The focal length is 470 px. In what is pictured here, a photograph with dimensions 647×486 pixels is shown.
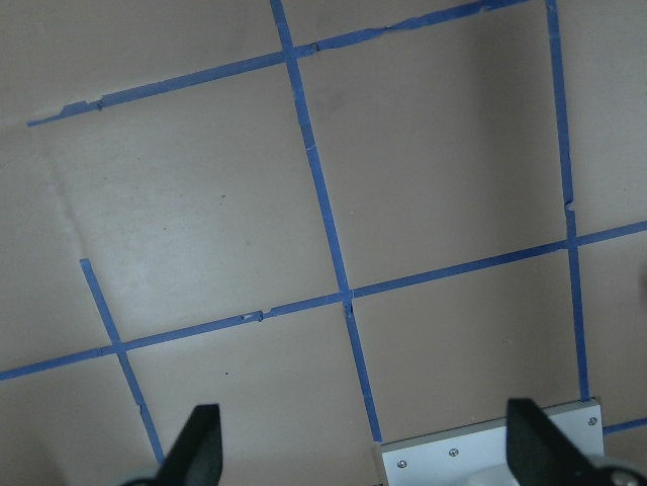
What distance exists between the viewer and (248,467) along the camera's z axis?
1.797ft

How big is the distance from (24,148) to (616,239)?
590 millimetres

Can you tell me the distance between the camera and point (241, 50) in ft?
1.384

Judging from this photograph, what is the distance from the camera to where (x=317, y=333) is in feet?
1.648

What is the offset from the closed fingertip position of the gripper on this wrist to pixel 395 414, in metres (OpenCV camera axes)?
(0.068, 0.137, 0.373)

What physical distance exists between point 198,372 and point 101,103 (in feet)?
0.943

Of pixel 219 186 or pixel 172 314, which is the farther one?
pixel 172 314

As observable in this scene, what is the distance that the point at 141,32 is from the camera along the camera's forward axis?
0.415m

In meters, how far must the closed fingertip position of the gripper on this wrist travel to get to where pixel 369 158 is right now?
0.325

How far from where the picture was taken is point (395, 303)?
0.495m

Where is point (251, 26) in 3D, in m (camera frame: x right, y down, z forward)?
(-0.066, -0.191, 0.417)

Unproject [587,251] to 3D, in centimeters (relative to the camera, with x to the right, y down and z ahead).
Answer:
(27.1, 0.9, 48.6)

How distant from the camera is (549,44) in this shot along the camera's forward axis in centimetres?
42.8

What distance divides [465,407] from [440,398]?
0.106ft

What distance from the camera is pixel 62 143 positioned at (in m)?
0.440

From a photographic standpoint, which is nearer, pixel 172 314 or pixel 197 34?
pixel 197 34

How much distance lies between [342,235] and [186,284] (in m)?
0.167

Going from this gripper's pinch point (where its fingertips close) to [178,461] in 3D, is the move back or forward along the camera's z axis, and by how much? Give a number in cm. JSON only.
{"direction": "back", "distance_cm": 4.7}

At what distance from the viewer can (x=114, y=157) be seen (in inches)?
17.52

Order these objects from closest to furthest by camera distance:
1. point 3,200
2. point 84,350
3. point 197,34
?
point 197,34, point 3,200, point 84,350

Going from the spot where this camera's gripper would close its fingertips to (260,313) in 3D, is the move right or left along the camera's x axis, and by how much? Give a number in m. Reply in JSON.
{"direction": "left", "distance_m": 0.080}

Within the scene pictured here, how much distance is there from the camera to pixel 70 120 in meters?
0.435

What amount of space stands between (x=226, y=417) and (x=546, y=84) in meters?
0.476

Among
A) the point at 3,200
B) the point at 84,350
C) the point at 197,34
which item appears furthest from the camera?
the point at 84,350

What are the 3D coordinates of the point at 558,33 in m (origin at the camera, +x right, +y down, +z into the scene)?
(0.212, -0.190, 0.426)

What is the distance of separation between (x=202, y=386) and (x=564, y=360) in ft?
1.315
